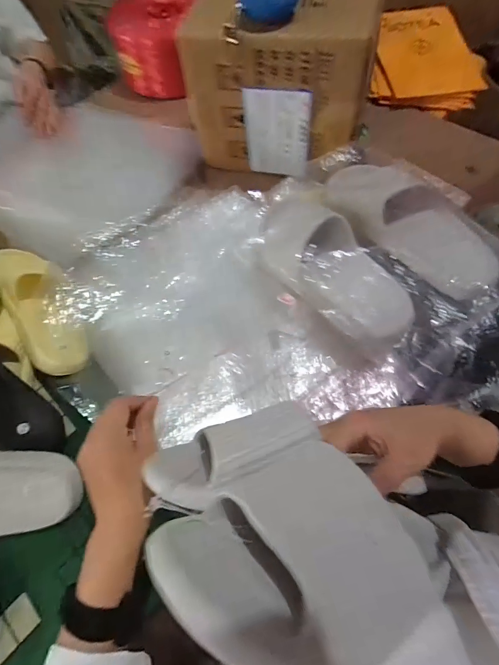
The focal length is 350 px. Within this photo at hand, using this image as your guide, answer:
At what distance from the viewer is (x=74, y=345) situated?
496 millimetres

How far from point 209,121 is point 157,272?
0.290m

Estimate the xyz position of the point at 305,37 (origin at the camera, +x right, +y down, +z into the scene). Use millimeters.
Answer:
(75, -400, 463)

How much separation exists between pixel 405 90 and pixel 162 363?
0.849m

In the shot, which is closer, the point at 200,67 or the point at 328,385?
the point at 328,385

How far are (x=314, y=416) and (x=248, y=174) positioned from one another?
1.577 ft

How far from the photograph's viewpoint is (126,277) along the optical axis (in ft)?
1.717

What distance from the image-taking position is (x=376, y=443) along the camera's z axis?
27.8cm

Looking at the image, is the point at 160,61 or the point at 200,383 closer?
the point at 200,383

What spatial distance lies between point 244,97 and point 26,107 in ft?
1.666

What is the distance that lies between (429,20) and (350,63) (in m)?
0.466

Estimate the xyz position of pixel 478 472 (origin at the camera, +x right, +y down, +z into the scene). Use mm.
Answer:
(205, 125, 311)

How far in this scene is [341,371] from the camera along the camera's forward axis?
45.0 centimetres

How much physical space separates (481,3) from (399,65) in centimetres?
67.0

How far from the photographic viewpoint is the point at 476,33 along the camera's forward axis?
1153 mm

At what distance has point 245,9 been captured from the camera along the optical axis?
46.2 centimetres

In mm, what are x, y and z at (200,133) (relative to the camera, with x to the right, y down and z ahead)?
(-89, -359, 620)

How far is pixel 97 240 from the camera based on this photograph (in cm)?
53.2

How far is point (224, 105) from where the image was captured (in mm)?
567

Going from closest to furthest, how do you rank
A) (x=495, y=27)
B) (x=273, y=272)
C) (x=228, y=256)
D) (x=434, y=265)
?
1. (x=434, y=265)
2. (x=273, y=272)
3. (x=228, y=256)
4. (x=495, y=27)

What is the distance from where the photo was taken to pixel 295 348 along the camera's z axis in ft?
1.532

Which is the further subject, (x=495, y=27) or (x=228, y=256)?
(x=495, y=27)

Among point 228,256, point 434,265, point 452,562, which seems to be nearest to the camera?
point 452,562
